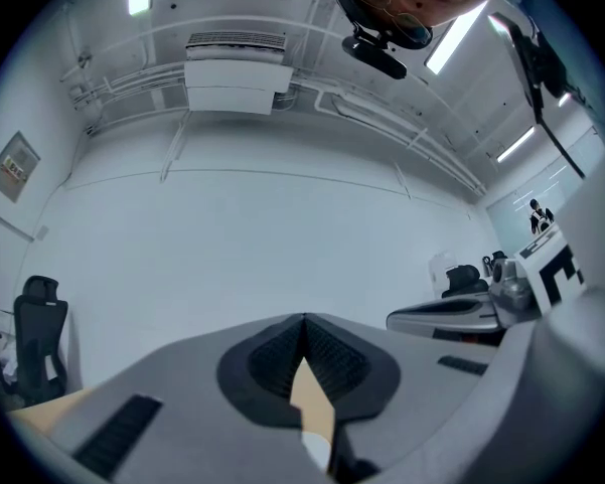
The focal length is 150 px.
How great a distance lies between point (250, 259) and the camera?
837 mm

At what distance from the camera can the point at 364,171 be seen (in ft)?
4.830

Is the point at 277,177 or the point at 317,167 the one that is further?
the point at 317,167

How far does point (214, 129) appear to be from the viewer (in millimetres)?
1189

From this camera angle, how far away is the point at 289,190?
1088 mm

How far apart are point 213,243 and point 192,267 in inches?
7.12

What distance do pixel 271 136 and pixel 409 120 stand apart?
1.557m

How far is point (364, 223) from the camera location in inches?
46.25

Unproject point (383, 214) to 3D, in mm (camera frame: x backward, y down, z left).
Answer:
(-1285, -249, -737)

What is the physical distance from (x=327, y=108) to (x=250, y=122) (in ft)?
2.720

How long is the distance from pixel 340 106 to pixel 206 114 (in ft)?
4.740

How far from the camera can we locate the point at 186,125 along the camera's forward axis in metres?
1.039

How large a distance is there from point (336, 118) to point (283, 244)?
5.843 feet

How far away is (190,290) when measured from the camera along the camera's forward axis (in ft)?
2.242

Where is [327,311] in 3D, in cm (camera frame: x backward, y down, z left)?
(-84.5, 41.1, -14.8)

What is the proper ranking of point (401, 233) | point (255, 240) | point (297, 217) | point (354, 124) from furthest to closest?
point (354, 124) → point (401, 233) → point (297, 217) → point (255, 240)

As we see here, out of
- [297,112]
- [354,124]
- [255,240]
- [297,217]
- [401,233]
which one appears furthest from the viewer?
[354,124]

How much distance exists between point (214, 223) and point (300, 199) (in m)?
0.604

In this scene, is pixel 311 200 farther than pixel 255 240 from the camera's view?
Yes

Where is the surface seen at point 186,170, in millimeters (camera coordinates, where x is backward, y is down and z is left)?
(-917, -537, 869)

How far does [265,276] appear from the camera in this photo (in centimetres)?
82.6

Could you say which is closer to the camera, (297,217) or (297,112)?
(297,217)

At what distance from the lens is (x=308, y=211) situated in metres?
1.064
